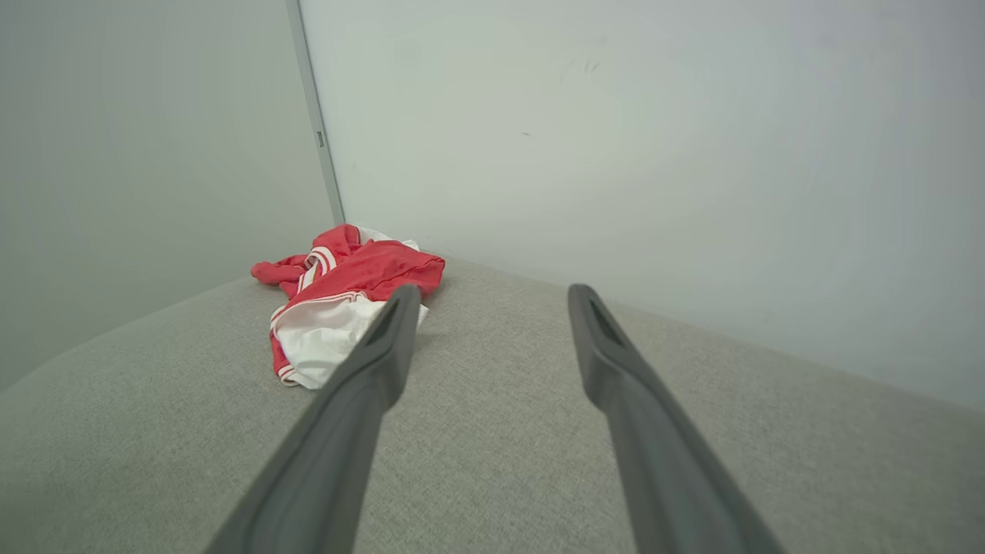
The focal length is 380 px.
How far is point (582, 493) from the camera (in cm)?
21.0
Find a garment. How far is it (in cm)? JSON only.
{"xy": [346, 292], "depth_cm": 35.0}
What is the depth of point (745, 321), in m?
0.508
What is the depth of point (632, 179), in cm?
53.6
